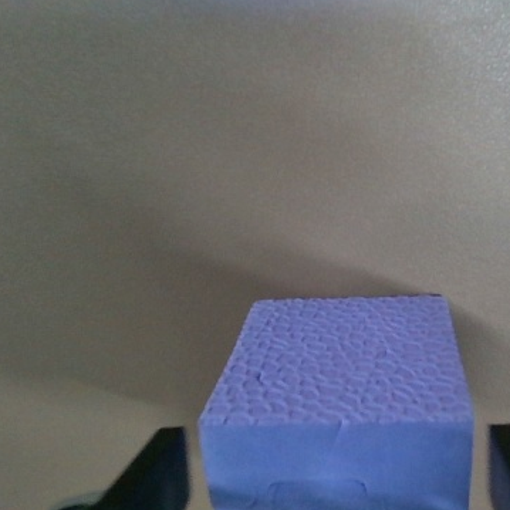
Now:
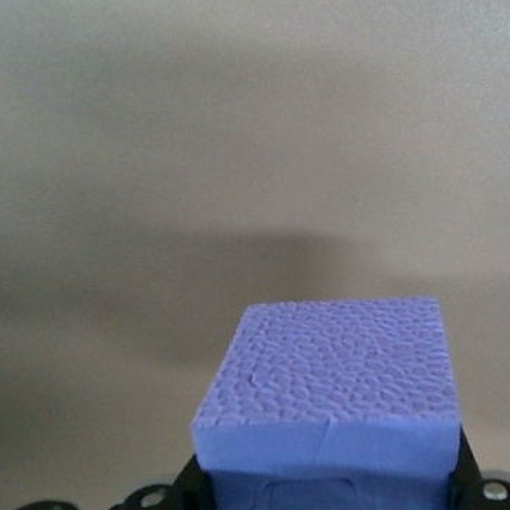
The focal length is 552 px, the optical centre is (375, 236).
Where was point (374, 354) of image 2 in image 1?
moved
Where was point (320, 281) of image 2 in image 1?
[217, 33]
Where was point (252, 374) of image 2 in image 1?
moved
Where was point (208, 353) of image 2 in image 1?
[1, 135]
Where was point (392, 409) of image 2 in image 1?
moved
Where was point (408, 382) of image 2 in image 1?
moved
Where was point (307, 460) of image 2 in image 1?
moved
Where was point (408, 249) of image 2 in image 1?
out of view
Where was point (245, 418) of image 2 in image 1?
moved
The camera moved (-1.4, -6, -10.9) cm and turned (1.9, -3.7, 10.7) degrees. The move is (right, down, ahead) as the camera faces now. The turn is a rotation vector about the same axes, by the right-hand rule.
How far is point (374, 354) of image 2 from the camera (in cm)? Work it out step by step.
In image 1: it moved, so can't triangulate
Depth ≈ 14.1 cm
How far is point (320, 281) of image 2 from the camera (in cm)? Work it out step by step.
In image 1: (217, 33)
Lens distortion: small
Corrected for the turn = (217, 33) rotated by (-1.9, 3.7, -10.7) degrees = (224, 85)
Parallax in y = 85 − 281 = -196 px
Pixels from centre = 85 − 236 = -151 px
Depth = (focal length × move down − pixels from centre × move ahead) / parallax = (552 × (-6) − (-151) × (-10.9)) / (-196) = (-3312 − 1645.9) / (-196) = -4957.9 / (-196) = 25.3 cm
